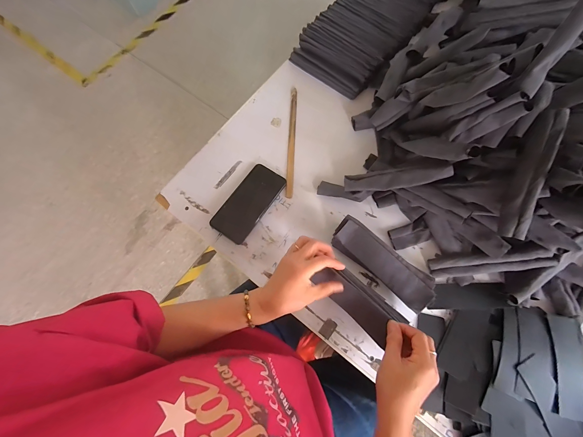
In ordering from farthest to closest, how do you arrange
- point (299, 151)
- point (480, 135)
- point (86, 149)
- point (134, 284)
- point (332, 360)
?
point (86, 149)
point (134, 284)
point (332, 360)
point (299, 151)
point (480, 135)

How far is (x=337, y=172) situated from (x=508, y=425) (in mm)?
500

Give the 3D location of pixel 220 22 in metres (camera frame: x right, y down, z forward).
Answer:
(-0.467, -1.287, 1.670)

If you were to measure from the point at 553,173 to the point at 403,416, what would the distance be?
383 mm

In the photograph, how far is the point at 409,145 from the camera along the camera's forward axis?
0.468 metres

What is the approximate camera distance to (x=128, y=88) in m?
1.634

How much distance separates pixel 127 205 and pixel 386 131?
55.42 inches

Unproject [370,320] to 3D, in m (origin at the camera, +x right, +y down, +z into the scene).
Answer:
(0.131, 0.168, 0.418)

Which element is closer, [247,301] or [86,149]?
[247,301]

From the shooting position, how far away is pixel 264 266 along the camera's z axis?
48.9 cm

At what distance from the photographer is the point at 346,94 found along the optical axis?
1.924 feet

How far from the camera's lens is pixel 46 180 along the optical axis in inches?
59.31

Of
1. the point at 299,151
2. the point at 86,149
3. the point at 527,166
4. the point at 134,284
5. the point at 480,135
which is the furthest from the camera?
the point at 86,149

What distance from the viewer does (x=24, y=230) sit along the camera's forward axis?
1.394 metres

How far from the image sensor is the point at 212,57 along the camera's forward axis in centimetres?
166.4

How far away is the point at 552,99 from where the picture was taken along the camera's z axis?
14.58 inches

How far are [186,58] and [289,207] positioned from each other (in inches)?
67.07

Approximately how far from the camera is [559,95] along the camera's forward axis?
36.9 cm

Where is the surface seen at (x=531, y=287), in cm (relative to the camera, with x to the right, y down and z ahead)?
(40.1, 11.5, 42.4)

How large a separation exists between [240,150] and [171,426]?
47.7 cm

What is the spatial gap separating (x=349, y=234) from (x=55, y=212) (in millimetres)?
1741

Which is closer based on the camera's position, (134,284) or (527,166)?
(527,166)

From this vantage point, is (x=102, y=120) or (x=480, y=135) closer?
(x=480, y=135)
